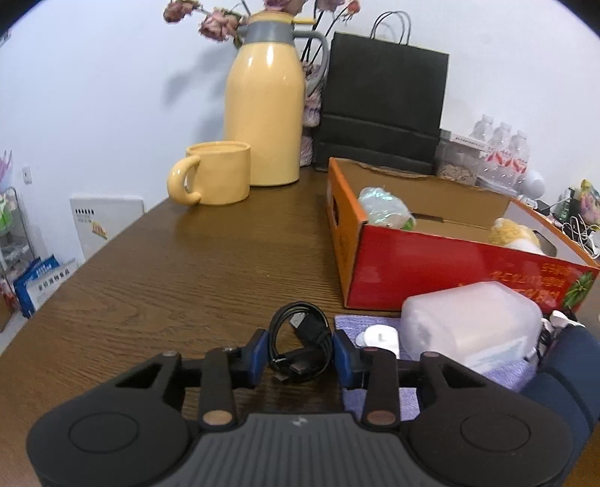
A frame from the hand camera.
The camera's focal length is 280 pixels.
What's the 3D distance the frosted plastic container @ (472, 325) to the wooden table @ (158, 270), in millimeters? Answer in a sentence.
distance from the frosted plastic container @ (472, 325) to the wooden table @ (158, 270) is roughly 250 mm

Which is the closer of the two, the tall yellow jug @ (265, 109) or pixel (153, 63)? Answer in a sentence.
Between the tall yellow jug @ (265, 109) and pixel (153, 63), the lens is nearest to the tall yellow jug @ (265, 109).

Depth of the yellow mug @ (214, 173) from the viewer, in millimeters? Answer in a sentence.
The yellow mug @ (214, 173) sits 341 mm from the camera.

